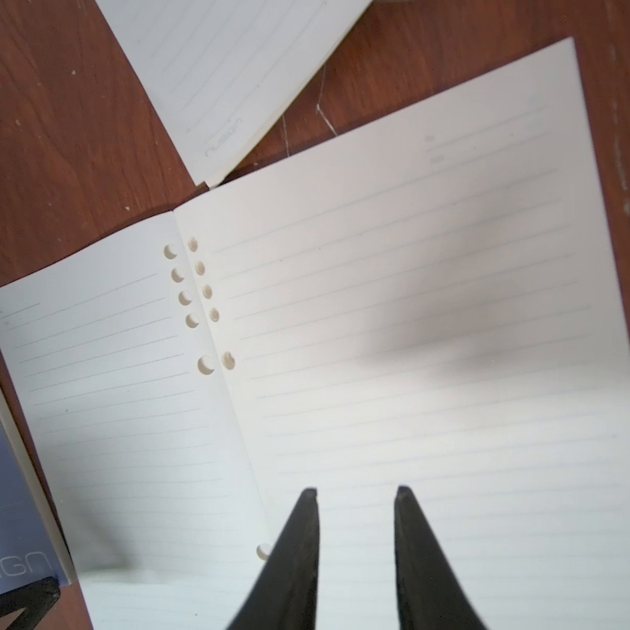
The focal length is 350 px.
[request] After mirroring the image top-to-bottom, on which side of the gripper, right or left, would the page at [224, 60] sit?
[reply] left
[request] With y pointing up, when moving the mouse from the notebook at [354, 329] to the page, is the vertical offset positive or negative?
[reply] positive
[request] Moving your eyes upward from the bottom of the picture, which do you hit first: the notebook or the page?
[reply] the notebook
[request] If a visual-servo error is the notebook's pixel position minus the page's, does the x part of that error point left or right?
[reply] right
